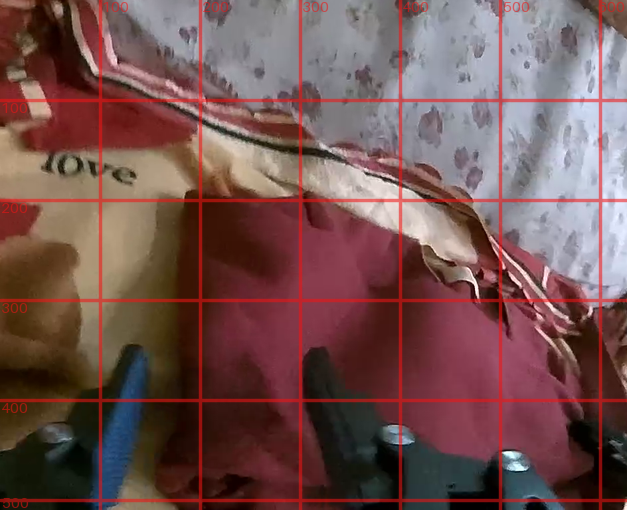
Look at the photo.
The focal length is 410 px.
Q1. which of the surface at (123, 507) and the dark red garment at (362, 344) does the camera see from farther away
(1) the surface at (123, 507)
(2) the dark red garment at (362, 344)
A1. (2) the dark red garment at (362, 344)

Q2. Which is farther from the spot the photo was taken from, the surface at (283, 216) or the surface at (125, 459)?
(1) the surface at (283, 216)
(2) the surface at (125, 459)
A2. (1) the surface at (283, 216)

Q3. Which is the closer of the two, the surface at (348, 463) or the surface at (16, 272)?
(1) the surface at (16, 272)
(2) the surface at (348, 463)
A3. (2) the surface at (348, 463)

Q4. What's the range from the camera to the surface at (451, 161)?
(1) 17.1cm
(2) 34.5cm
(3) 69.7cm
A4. (2) 34.5cm

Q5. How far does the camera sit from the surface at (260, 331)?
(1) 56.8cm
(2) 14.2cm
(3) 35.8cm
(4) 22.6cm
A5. (2) 14.2cm

